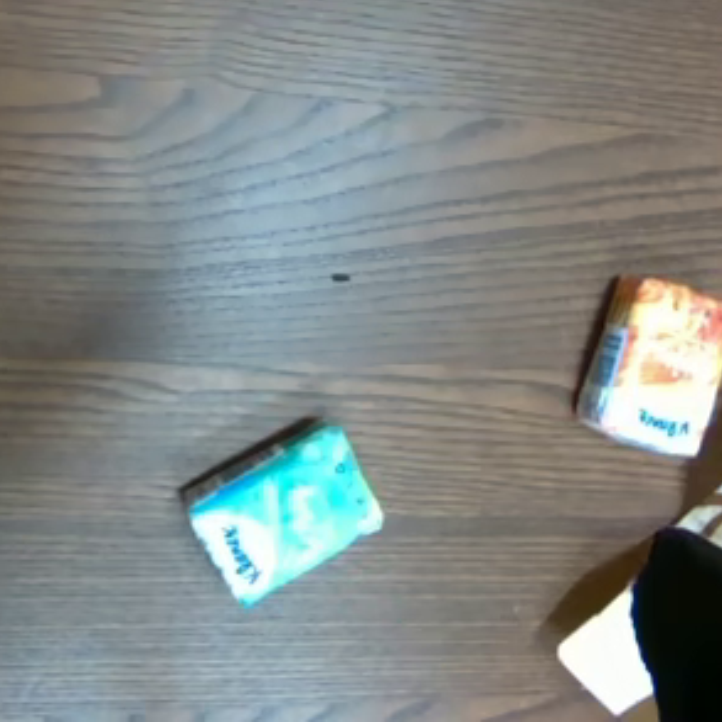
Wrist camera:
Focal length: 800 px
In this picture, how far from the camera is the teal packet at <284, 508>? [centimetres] approximately 34.1 centimetres
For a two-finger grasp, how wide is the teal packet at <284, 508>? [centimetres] approximately 7.2 centimetres
